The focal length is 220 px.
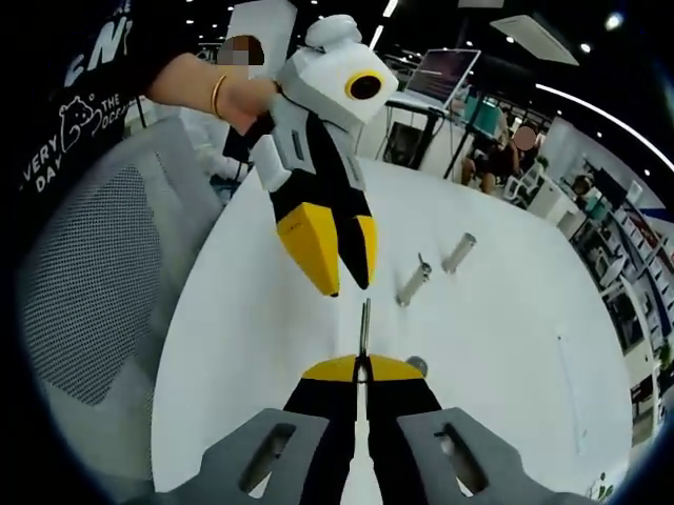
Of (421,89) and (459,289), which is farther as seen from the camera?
(421,89)

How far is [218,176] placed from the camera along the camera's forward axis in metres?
0.683

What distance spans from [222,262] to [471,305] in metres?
0.323

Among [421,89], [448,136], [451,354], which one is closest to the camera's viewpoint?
[451,354]

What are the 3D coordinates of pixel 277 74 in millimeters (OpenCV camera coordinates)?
(-55, -137, 118)

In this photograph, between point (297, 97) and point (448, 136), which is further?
point (448, 136)

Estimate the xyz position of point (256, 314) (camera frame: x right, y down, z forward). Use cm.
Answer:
(-9.3, 5.7, 20.1)

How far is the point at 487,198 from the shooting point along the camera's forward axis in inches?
22.35

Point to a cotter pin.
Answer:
[364, 314]

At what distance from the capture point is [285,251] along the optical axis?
0.864ft

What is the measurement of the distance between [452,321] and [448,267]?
0.085 metres

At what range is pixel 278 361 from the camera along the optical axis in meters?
0.176

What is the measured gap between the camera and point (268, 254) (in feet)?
0.837

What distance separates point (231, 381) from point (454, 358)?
228 mm

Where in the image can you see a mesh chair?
[96, 316]

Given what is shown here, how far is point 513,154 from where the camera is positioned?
164.3cm

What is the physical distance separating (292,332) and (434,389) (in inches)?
6.02

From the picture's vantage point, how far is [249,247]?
25.5cm

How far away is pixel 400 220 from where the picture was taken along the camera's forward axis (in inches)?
14.25
